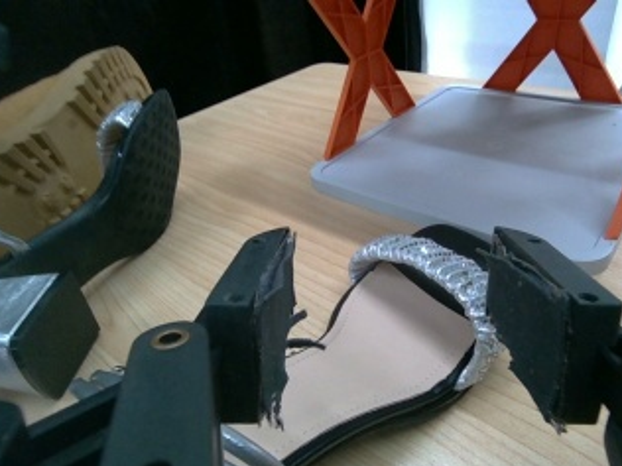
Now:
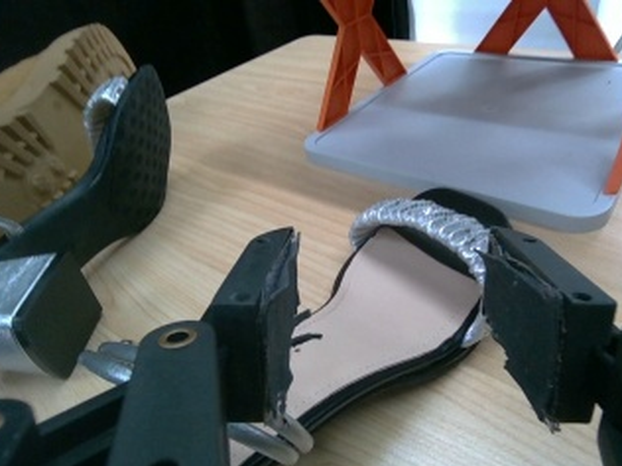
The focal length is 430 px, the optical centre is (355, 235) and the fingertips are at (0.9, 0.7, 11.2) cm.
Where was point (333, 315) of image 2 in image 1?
[329, 349]
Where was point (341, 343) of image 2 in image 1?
[334, 380]
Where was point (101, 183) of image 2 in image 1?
[108, 203]
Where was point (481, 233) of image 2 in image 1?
[478, 276]
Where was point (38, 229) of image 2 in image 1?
[43, 247]
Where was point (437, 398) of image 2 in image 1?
[428, 441]
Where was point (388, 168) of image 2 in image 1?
[392, 200]
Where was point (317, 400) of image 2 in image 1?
[306, 439]
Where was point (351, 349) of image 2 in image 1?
[344, 387]
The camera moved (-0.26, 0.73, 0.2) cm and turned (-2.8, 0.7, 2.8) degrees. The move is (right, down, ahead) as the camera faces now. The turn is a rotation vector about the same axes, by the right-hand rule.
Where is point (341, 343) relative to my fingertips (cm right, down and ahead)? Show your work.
Same point in image 1: (334, 380)
Lens distortion: small, but there's too little parallax to triangulate reliably
Estimated depth ~ 18.9 cm
Right of the camera = (x - centre x) * depth / focal length = (341 - 355) * 18.9 / 430 = -0.6 cm
Down from the camera = (y - centre y) * depth / focal length = (343 - 235) * 18.9 / 430 = 4.7 cm
From the fingertips = (right, down, depth) - fingertips = (-0.6, 4.7, 18.9) - (0.9, 0.7, 11.2) = (-1.5, 4.0, 7.7) cm
Would the fingertips close on that exact spot? no
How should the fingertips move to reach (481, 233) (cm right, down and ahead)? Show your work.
Same point in image 1: (478, 276)
Lens distortion: small
With the camera's turn undone = (478, 276) rotated by (2.8, -0.7, -2.8) degrees = (473, 249)
Parallax in y = 249 - 233 = 16 px
Pixels from centre = 249 - 235 = 14 px
Depth = (focal length * move down - pixels from centre * move ahead) / parallax = (430 * 0.73 - 14 * 0.2) / 16 = (313.9 - 2.8) / 16 = 311.1 / 16 = 19.4 cm
Right of the camera = (x - centre x) * depth / focal length = (481 - 355) * 19.4 / 430 = 5.7 cm
Down from the camera = (y - centre y) * depth / focal length = (233 - 235) * 19.4 / 430 = -0.1 cm
From the fingertips = (right, down, depth) - fingertips = (5.7, -0.1, 19.4) - (0.9, 0.7, 11.2) = (4.8, -0.8, 8.2) cm
Would the fingertips close on that exact spot? no
